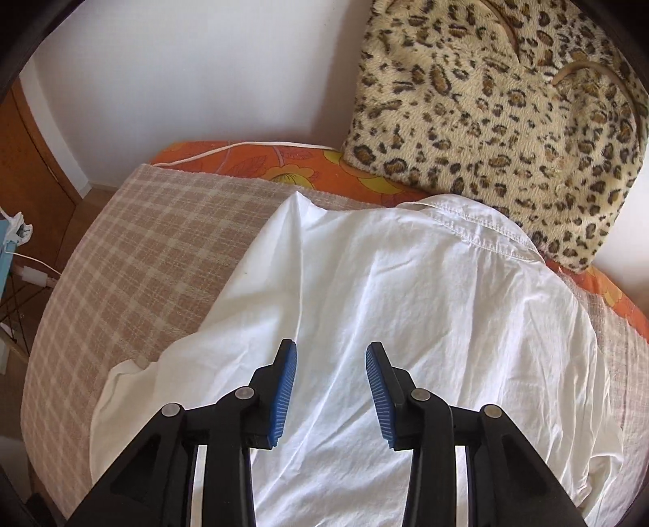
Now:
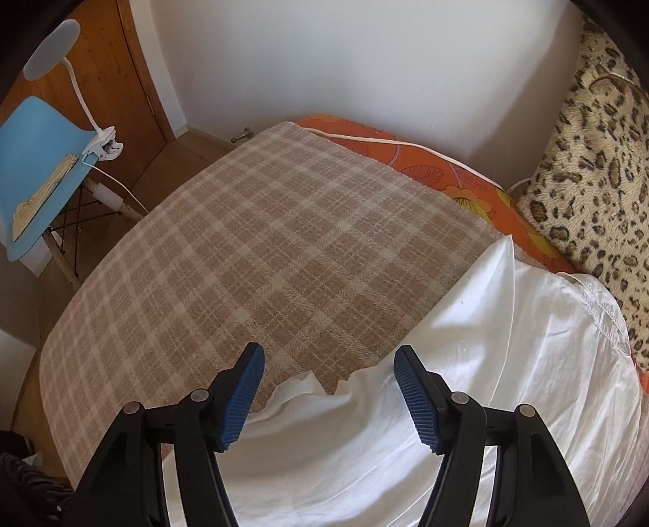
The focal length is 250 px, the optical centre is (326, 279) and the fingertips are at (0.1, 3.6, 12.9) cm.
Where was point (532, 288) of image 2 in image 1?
[352, 231]
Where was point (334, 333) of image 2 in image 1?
[167, 331]
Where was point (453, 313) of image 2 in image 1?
[239, 284]
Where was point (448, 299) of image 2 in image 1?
[235, 274]
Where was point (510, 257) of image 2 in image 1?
[296, 212]
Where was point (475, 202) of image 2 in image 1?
[295, 173]
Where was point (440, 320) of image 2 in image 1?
[227, 295]
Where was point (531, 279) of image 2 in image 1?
[353, 223]
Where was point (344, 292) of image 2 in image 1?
[172, 296]
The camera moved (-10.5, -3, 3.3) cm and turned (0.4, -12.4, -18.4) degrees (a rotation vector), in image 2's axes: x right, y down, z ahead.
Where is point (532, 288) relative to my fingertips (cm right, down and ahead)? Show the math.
Match in image 1: (352, 231)
Lens distortion: too large to triangulate
Depth by eye ≈ 16.3 cm
Right of the camera ≈ 18.1 cm
Down from the camera ≈ 0.7 cm
Offset = (right, down, depth) - fingertips = (18.1, 0.7, 16.3) - (0.1, 3.6, 12.9) = (18.0, -2.9, 3.4) cm
Between the fingers? no
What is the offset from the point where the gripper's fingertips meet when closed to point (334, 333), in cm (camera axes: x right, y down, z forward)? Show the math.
Match in image 1: (167, 331)
Lens distortion: too large to triangulate
Depth by eye ≈ 16.8 cm
Right of the camera = (x - centre x) * depth / focal length = (334 - 326) * 16.8 / 250 = 0.5 cm
Down from the camera = (y - centre y) * depth / focal length = (333 - 279) * 16.8 / 250 = 3.6 cm
Offset = (right, down, depth) - fingertips = (0.5, 3.6, 16.8) - (0.1, 3.6, 12.9) = (0.4, 0.0, 3.9) cm
Between the fingers? no
